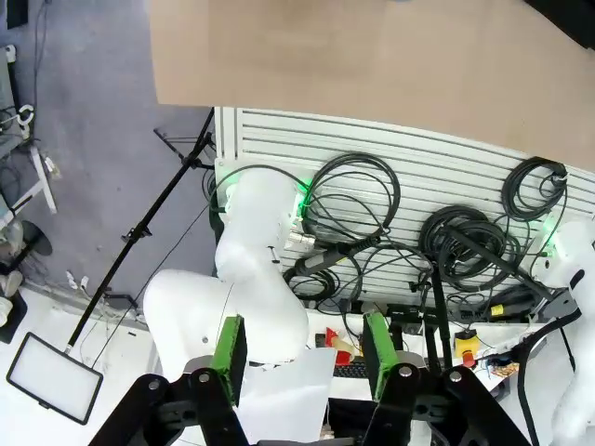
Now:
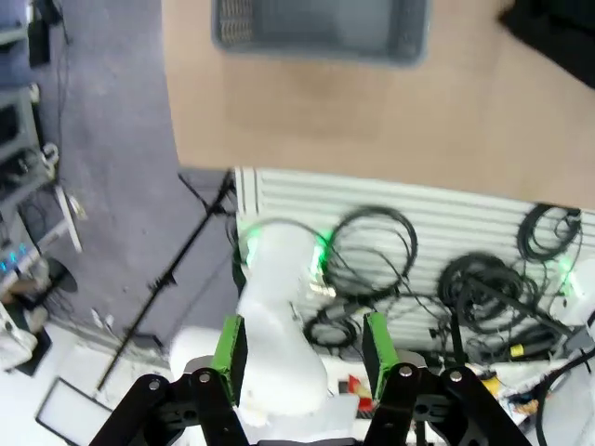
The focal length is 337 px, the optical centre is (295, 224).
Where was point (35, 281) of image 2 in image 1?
[10, 244]
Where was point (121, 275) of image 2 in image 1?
[96, 235]
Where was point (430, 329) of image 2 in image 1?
[410, 283]
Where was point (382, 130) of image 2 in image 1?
[370, 69]
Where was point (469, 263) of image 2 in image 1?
[452, 215]
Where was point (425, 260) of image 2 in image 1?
[407, 210]
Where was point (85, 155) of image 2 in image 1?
[61, 112]
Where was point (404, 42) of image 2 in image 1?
out of view
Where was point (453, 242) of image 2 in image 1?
[436, 193]
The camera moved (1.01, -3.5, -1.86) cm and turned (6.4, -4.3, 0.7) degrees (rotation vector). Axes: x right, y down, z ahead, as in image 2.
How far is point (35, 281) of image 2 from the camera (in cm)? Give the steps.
Match in image 1: (10, 244)
Lens distortion: too large to triangulate
Estimated depth ≈ 205.1 cm
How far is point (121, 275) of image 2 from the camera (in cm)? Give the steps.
Match in image 1: (96, 235)
Lens distortion: too large to triangulate
Estimated depth ≈ 209.7 cm
